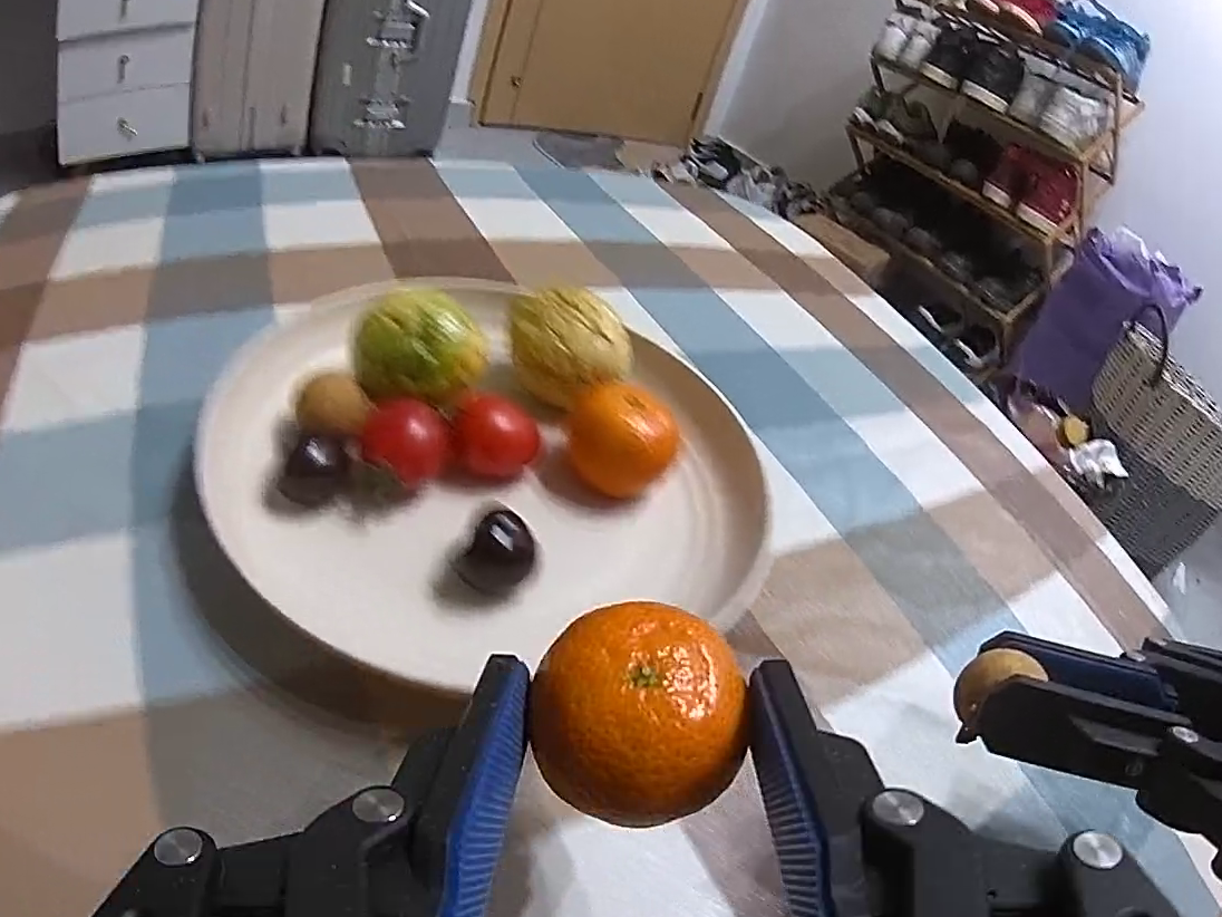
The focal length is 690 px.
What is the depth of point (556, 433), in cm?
27.5
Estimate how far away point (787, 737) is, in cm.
10.4
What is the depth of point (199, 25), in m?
1.043
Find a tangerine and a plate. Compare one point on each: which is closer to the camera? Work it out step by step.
Tangerine: at (640, 732), depth ≈ 11.0 cm
Plate: at (361, 576), depth ≈ 20.2 cm
Depths: 11.0 < 20.2
Closer: tangerine
